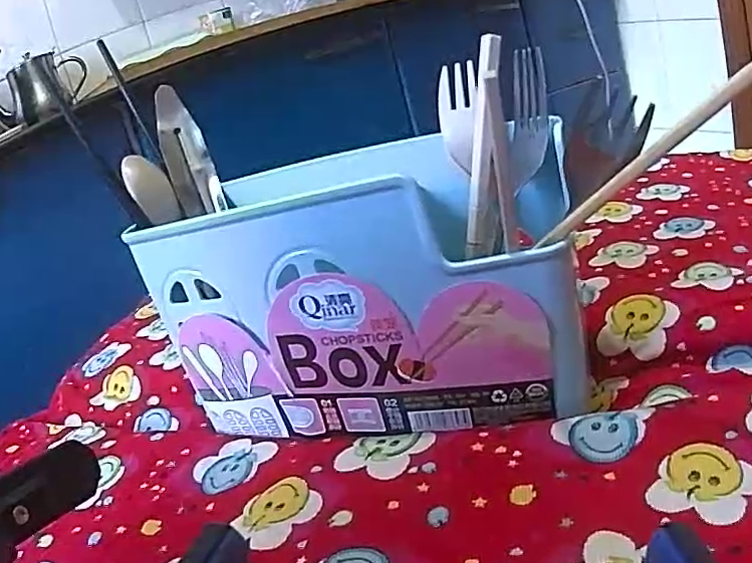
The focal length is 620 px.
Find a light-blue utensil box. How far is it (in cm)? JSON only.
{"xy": [327, 306], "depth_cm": 23.3}
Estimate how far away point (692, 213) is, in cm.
37.7
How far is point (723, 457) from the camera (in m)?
0.197
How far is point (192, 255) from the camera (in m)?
0.238
